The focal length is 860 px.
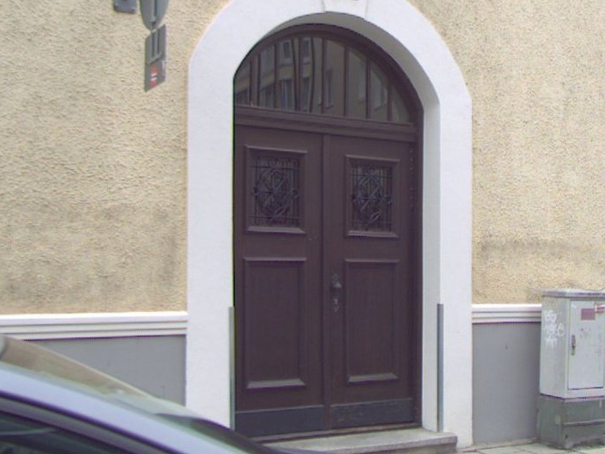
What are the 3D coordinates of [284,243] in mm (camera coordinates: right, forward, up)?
(-126, 6224, -114)

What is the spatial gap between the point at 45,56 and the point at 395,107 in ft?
9.68

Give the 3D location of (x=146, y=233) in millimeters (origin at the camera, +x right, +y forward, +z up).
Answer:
(-992, 5544, -44)

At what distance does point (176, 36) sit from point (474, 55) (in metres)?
2.48

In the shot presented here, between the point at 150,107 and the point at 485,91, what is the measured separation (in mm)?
2773

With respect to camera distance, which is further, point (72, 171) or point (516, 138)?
point (516, 138)

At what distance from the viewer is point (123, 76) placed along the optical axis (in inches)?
216

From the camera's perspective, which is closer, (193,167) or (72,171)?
(72,171)

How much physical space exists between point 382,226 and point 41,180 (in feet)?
8.51

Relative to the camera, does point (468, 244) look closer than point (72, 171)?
No

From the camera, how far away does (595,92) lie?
7.48m

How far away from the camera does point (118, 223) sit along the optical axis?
5472 mm

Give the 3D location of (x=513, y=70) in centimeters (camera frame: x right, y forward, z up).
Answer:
(172, 699, 122)

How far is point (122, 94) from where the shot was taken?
5.52 m

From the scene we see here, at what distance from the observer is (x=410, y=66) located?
661 centimetres

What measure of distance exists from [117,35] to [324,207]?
1880 mm

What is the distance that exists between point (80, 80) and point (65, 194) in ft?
2.21

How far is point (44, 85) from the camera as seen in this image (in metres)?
5.29

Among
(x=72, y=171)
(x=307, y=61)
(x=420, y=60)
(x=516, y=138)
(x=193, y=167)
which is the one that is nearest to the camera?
(x=72, y=171)

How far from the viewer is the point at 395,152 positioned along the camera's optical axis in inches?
267

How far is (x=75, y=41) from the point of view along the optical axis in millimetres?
5376

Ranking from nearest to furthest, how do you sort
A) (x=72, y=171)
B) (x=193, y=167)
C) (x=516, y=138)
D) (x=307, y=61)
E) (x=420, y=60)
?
(x=72, y=171) < (x=193, y=167) < (x=420, y=60) < (x=516, y=138) < (x=307, y=61)

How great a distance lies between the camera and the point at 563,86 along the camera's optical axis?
7.31m
